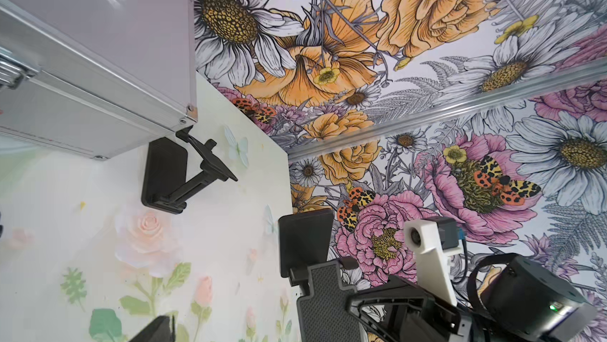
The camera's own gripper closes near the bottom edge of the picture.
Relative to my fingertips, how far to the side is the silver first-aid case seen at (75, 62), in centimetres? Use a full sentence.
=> The off-center distance of the silver first-aid case seen at (75, 62) from the gripper centerline is 14.5 cm to the left.
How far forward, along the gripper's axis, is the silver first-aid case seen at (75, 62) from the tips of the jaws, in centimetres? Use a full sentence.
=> Along where the gripper points, the separation between its tips and the silver first-aid case seen at (75, 62) is 12.0 cm.
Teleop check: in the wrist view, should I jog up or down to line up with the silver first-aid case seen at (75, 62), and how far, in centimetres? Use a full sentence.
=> In the tool frame, the silver first-aid case seen at (75, 62)'s up/down displacement from the approach line is 8.9 cm up.
